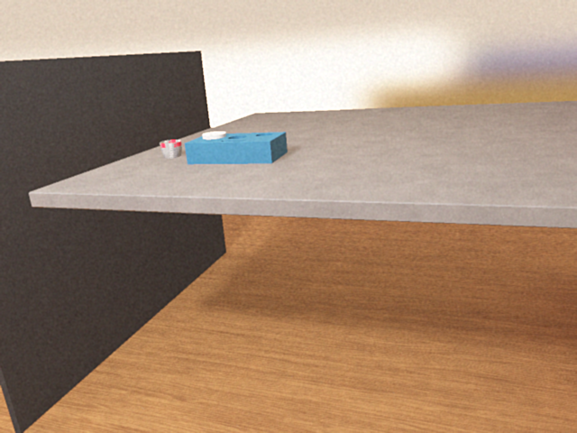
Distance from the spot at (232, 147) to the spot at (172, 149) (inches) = 7.5 inches
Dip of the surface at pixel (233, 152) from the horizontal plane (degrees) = 90°
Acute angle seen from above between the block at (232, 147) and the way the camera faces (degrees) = 72°
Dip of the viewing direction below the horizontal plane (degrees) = 19°
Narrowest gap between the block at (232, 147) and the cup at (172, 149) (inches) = 2.3 inches
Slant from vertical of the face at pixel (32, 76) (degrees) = 0°
